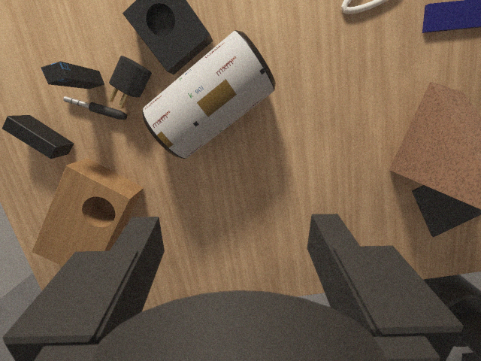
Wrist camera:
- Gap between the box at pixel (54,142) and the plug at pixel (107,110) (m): 0.039 meters
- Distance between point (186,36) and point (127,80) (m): 0.072 meters
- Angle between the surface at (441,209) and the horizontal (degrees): 0 degrees
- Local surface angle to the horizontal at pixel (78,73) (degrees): 90 degrees
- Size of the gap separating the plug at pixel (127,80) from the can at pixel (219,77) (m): 0.018 meters
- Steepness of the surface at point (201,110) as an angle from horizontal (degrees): 12 degrees
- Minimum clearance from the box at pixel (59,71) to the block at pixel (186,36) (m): 0.063 meters
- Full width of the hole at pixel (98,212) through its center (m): 0.037 meters
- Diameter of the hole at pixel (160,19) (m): 0.028 meters
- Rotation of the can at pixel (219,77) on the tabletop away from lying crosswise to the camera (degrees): 37 degrees
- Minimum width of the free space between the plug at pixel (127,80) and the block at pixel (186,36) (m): 0.017 meters
